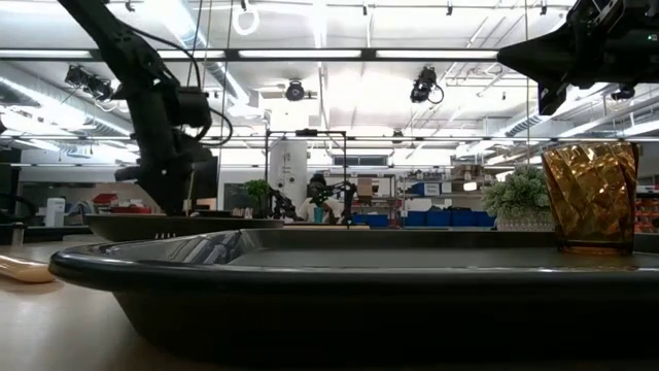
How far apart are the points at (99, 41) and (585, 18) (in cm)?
66.9
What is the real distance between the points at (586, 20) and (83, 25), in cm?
68.3
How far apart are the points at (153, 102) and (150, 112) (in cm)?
1.8
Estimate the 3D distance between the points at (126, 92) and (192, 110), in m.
0.106
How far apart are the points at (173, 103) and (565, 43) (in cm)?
57.4
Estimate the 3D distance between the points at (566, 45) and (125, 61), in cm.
59.6
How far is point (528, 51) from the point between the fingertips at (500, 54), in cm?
3.0
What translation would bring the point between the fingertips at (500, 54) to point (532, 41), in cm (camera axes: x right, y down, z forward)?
2.6, -0.6, -1.9
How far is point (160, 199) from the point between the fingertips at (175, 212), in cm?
3.4
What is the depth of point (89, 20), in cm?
49.3
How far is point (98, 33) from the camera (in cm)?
50.7
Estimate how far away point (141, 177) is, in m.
0.572
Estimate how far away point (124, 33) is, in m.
0.519
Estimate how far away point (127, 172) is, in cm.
57.3
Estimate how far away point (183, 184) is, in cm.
57.5
